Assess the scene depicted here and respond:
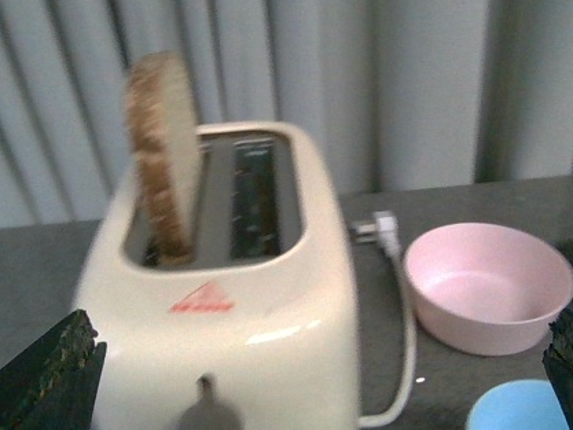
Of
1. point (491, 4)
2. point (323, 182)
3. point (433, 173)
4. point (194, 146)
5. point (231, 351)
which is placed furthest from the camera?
point (433, 173)

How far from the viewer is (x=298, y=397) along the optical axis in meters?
0.221

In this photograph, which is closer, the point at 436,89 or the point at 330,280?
the point at 330,280

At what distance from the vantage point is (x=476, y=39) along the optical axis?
513 millimetres

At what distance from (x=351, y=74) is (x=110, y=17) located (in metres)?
0.240

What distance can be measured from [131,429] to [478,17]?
0.455m

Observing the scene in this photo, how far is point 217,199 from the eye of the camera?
304mm

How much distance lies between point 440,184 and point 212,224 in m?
0.383

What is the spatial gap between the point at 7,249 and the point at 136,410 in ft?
1.335

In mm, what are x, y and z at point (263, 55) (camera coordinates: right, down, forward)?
(-22, -146, 500)

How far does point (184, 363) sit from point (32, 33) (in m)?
0.390

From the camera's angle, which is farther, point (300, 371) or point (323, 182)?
point (323, 182)

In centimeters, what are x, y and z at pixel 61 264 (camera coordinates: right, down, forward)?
(-21.9, 4.8, 52.3)

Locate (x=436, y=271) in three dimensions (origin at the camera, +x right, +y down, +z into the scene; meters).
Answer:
(0.122, 0.046, 0.456)

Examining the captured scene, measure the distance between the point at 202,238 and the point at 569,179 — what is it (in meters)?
0.478

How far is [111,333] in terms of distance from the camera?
0.212 m

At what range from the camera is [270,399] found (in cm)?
21.7

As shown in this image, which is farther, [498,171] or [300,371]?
[498,171]

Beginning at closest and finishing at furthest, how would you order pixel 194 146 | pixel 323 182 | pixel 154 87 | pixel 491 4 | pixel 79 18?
pixel 154 87 → pixel 323 182 → pixel 194 146 → pixel 79 18 → pixel 491 4

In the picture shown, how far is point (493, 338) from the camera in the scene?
37.4 centimetres

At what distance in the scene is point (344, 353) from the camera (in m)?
0.227

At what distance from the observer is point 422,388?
376 millimetres

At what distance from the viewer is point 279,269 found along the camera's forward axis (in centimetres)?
23.6
